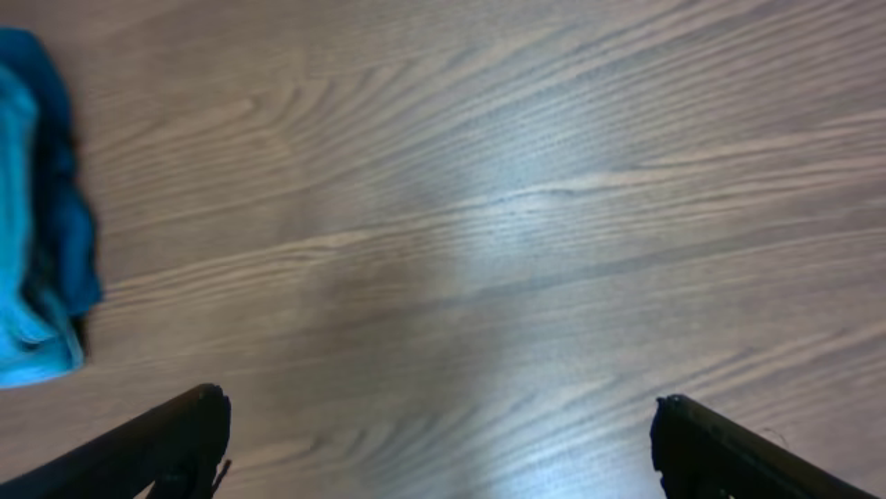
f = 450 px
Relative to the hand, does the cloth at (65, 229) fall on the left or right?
The cloth at (65, 229)? left.
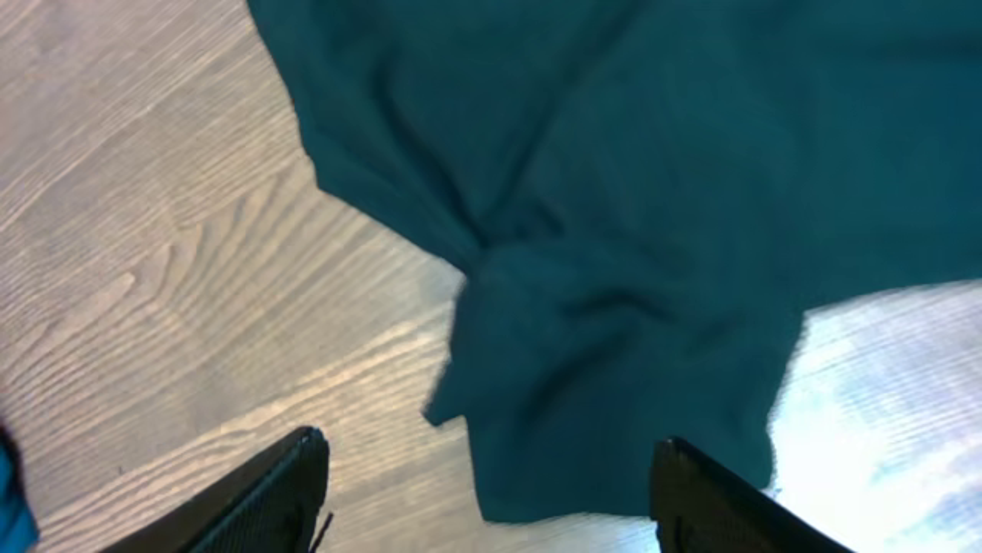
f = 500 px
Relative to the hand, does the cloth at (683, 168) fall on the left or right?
The cloth at (683, 168)? right.
